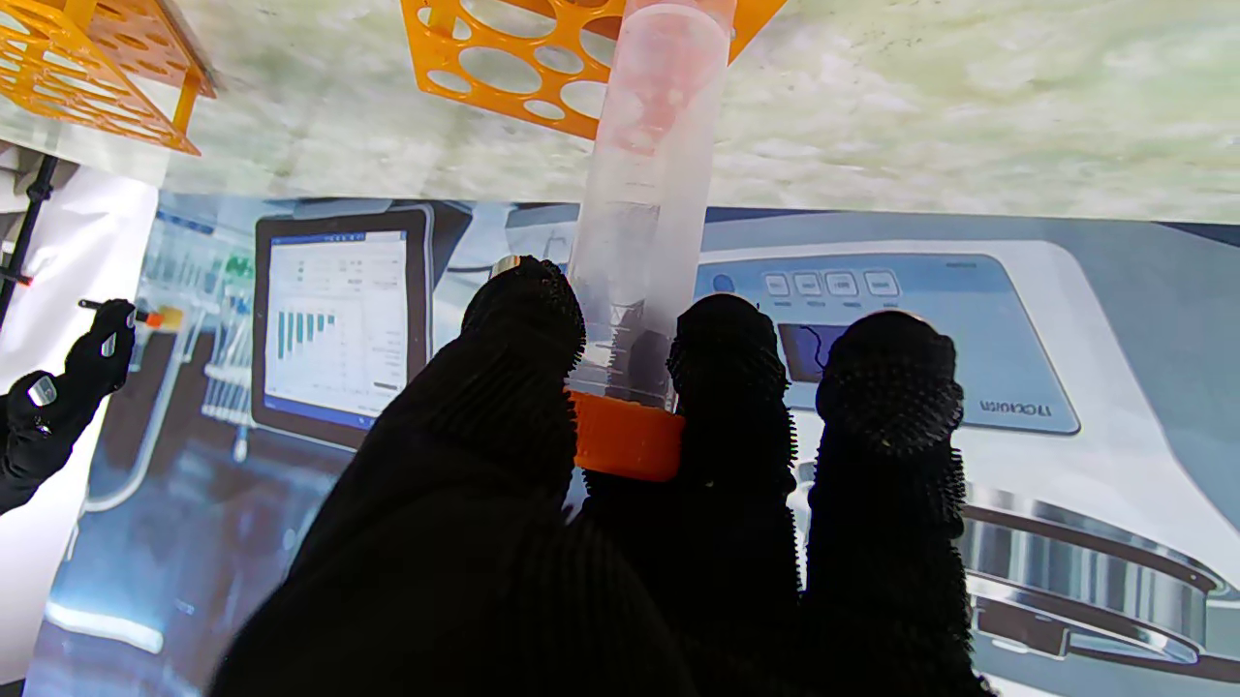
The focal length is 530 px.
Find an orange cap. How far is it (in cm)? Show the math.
Position in the image: (626, 432)
Edge pixels: (615, 474), (630, 402)
Size in pixels = sqrt((630 - 615)^2 + (474 - 402)^2) = 74 px
Actual size: about 1.5 cm
Distance = focal length * actual size / size in pixels = 530 * 1.5 / 74 = 10.7 cm
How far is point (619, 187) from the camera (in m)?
0.13
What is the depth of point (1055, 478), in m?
0.46
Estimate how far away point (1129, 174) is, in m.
0.28
